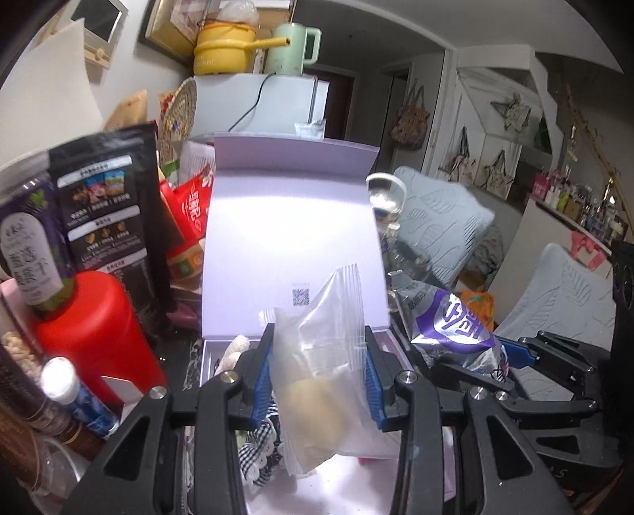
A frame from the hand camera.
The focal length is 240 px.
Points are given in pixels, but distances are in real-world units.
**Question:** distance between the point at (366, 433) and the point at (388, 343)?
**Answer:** 203 millimeters

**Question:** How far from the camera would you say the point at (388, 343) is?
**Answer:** 285 millimeters

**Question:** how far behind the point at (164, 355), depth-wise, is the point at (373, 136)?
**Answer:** 2626 millimeters

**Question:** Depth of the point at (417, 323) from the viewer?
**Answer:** 120 millimeters

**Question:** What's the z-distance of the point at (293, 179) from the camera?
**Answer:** 320 millimeters

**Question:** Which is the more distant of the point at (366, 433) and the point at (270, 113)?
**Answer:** The point at (270, 113)

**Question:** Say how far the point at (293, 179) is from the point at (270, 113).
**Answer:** 627 millimeters

